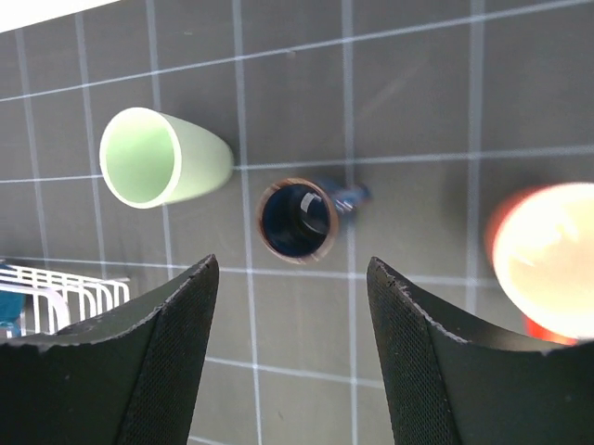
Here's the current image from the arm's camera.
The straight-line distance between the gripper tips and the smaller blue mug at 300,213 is 19.7 centimeters.
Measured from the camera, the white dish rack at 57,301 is 33.7 centimeters away.
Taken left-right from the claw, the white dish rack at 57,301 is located 22.4 centimeters to the left.
